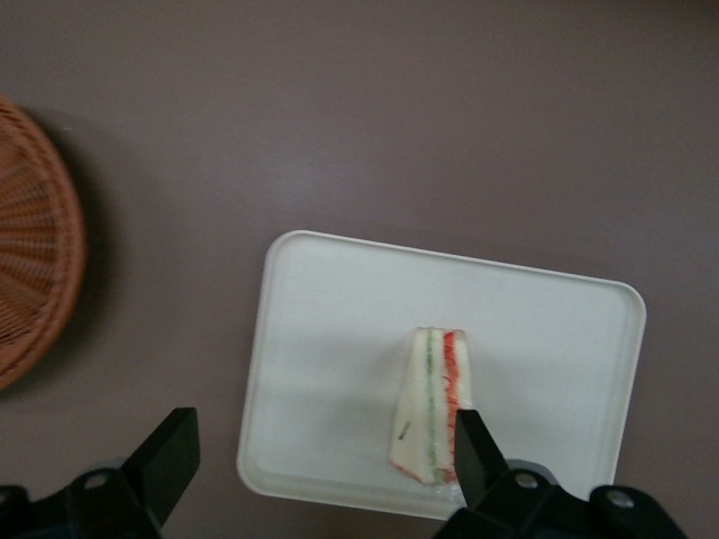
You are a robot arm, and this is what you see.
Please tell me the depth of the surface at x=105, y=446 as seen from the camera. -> 433 mm.
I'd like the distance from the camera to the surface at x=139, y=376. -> 430 mm.
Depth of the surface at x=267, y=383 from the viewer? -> 434 mm.
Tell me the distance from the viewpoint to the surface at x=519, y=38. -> 423 mm.
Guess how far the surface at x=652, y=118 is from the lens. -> 431 mm.
